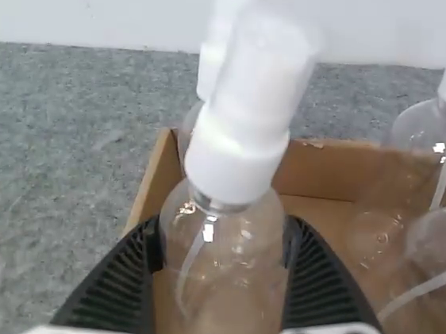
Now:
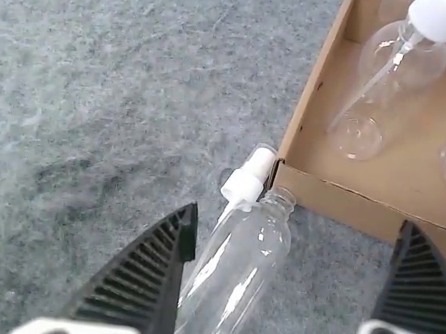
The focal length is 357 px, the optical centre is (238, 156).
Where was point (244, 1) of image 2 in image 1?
[55, 164]
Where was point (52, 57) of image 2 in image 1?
out of view
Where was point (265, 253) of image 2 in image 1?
out of view
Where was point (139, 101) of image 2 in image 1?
out of view
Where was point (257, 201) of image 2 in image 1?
out of view
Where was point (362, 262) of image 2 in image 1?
out of view
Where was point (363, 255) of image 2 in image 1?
out of view
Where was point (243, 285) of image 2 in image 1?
out of view
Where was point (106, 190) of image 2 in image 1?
out of view
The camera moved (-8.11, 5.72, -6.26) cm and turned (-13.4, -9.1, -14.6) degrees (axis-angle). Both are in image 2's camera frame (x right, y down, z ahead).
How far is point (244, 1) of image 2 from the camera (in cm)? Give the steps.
Same point in image 1: (55, 164)
Lens distortion: small
Without the rotation = (55, 164) rotated by (13.4, 9.1, 14.6) degrees = (130, 44)
Disparity in x = 130 - 244 = -114 px
Pixels from centre = 130 - 238 = -108 px
Depth = (focal length × move right - pixels from centre × move ahead) / disparity = (357 × (-8.11) - (-108) × (-6.26)) / (-114) = (-2895.27 - 676.08) / (-114) = -3571.35 / (-114) = 31.3 cm
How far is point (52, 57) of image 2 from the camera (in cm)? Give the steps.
Same point in image 1: out of view, so can't triangulate
Estimated depth ≈ 28.7 cm
